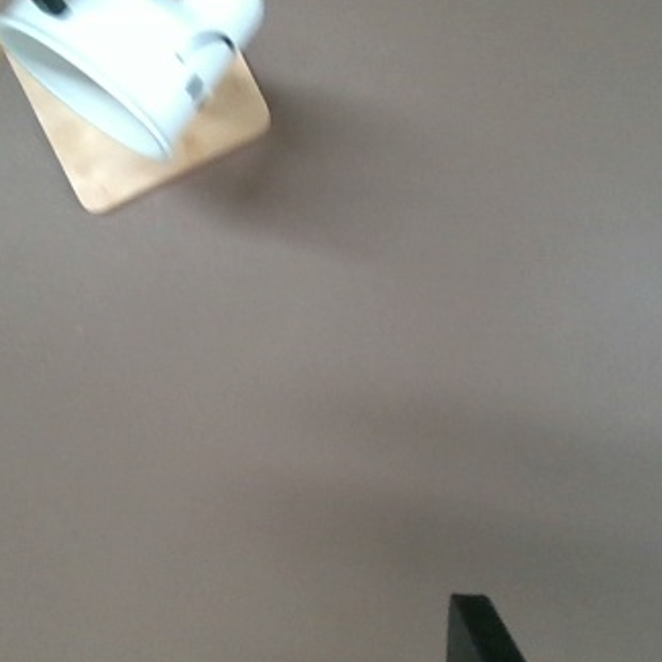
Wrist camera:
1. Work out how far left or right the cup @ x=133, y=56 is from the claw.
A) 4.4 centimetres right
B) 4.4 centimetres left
B
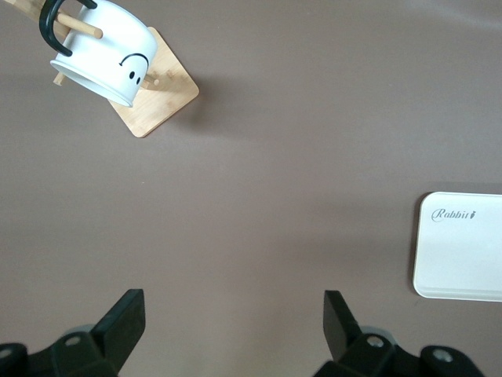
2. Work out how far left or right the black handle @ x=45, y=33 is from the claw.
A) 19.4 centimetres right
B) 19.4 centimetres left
B
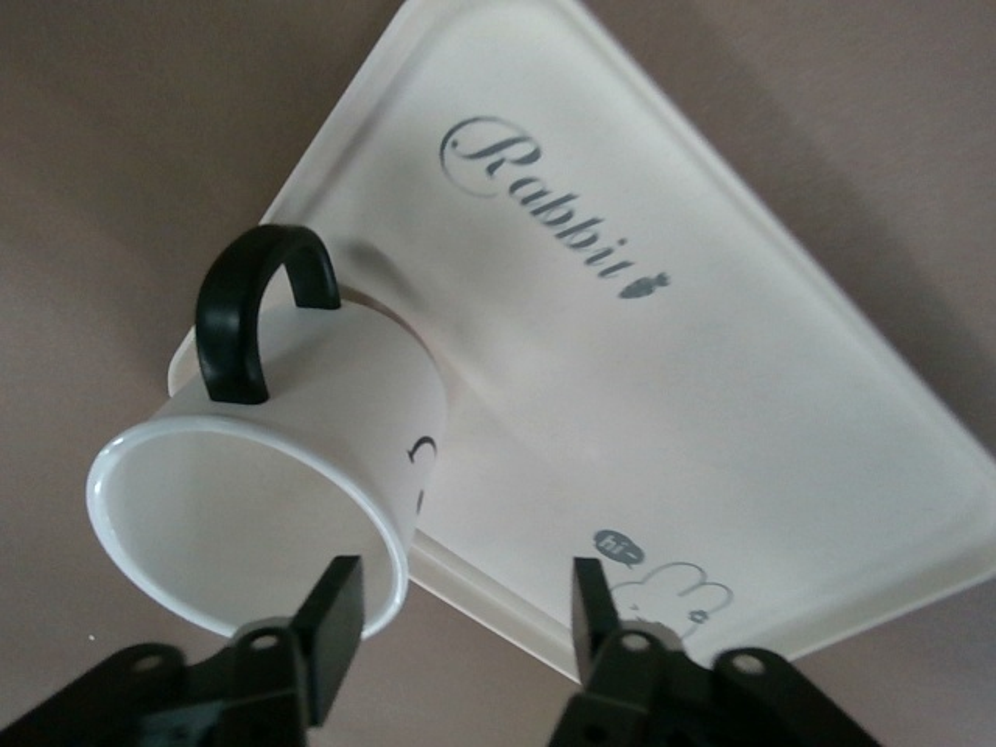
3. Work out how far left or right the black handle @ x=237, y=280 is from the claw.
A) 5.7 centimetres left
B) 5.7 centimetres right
A
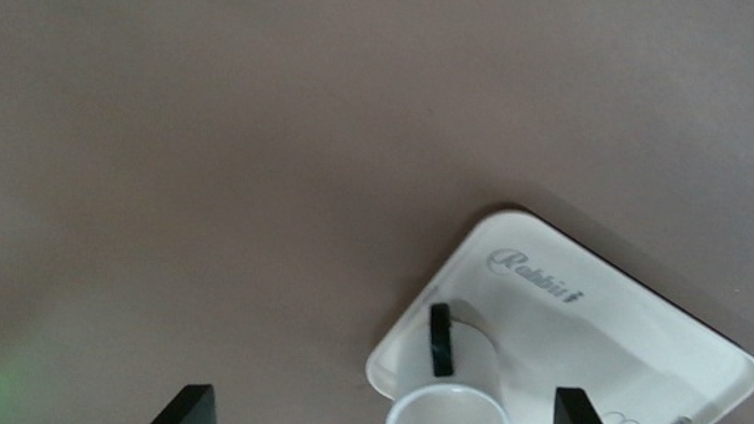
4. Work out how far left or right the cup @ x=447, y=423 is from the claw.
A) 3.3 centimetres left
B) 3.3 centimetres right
B
